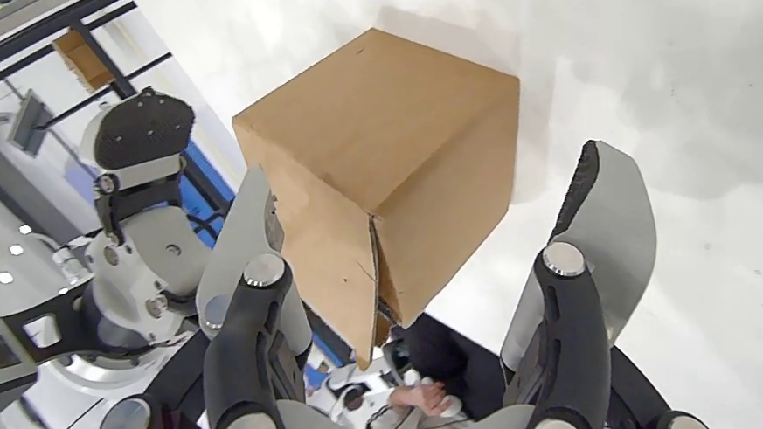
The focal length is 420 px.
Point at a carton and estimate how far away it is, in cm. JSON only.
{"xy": [393, 133], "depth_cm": 14.1}
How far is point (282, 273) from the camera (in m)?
0.09
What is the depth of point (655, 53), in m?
0.12
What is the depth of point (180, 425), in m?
0.07
